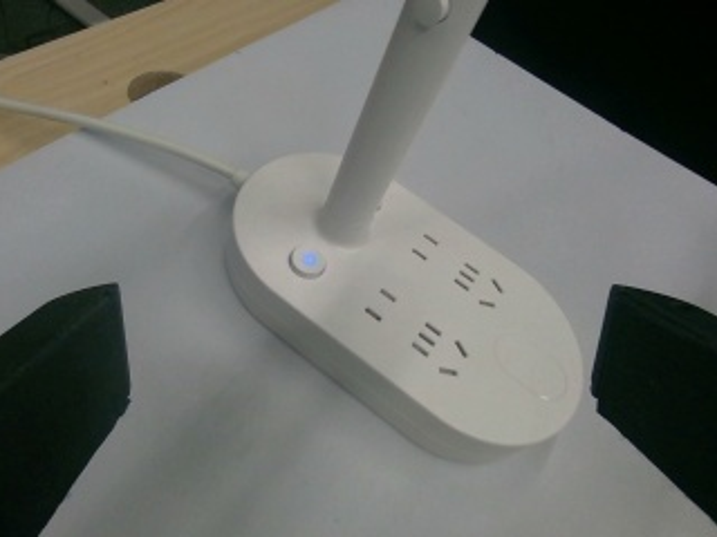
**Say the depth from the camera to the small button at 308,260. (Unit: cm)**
Roughly 21.0 cm.

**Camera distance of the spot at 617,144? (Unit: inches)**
It's 16.1 in away.

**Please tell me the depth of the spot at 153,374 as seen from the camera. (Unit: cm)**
19.3 cm, roughly.

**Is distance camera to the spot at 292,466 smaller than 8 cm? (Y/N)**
N.

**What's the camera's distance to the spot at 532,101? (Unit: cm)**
It's about 40.7 cm away.

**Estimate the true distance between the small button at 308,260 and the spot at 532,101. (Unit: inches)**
I'd say 11.3 in.

